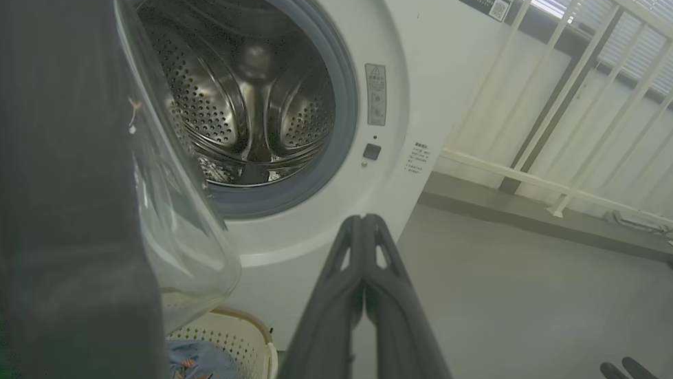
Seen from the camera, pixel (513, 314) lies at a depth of 95.8 cm.
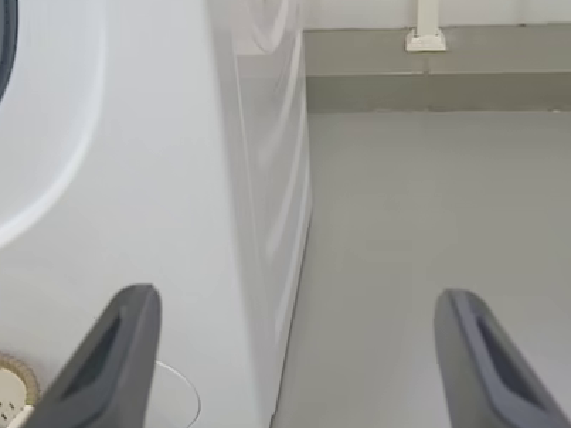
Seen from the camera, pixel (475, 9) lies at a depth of 128.4 cm.
